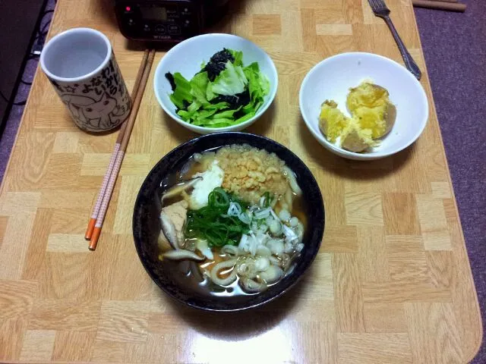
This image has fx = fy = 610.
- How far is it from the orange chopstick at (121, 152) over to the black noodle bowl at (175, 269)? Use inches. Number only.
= 5.7
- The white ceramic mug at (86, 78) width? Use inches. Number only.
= 2.5
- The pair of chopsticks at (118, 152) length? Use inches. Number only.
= 8.2
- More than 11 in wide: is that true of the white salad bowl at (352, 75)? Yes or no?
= No
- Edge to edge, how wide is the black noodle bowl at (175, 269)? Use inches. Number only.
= 6.6
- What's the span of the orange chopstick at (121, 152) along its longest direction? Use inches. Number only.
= 8.2
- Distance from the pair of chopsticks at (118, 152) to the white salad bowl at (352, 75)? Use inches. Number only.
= 10.1
